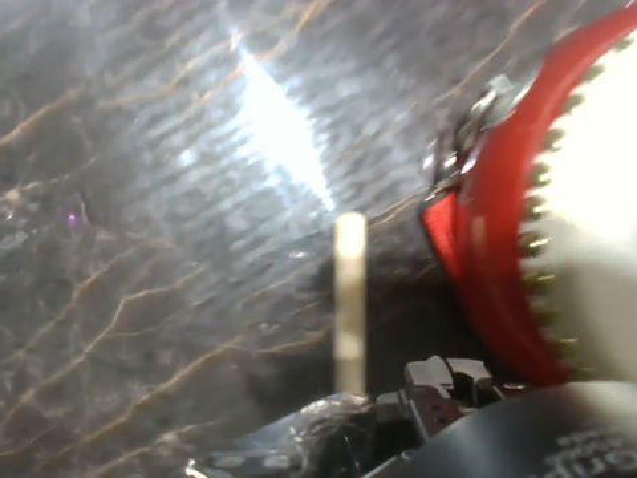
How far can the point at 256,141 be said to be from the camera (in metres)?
0.306

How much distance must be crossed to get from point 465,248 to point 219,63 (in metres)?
0.151

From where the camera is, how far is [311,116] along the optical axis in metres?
0.306

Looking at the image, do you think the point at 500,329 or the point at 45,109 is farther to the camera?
the point at 45,109

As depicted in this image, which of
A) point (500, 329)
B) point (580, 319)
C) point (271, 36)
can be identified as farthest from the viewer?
point (271, 36)

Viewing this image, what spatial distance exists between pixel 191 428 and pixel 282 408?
48mm

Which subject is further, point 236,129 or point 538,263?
point 236,129

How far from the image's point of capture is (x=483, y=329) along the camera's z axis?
0.288 metres

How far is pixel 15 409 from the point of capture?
31.7 centimetres

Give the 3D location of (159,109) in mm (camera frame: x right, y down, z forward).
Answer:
(-79, -65, 304)

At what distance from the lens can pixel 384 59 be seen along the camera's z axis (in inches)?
11.96

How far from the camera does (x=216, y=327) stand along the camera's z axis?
0.315 metres

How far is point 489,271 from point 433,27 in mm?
136

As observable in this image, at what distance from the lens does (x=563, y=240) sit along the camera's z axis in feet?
0.670

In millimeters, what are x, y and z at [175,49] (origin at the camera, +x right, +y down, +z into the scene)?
(-70, -93, 302)

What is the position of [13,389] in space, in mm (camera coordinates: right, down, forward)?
(-156, 77, 316)

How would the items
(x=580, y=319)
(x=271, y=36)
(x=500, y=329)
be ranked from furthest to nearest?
1. (x=271, y=36)
2. (x=500, y=329)
3. (x=580, y=319)

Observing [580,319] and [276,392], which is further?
[276,392]

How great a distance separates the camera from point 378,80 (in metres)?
0.305

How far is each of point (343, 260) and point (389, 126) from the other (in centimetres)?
7.3

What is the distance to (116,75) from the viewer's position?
0.302 meters

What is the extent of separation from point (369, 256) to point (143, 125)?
0.433 ft

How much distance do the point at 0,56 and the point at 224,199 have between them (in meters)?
0.128
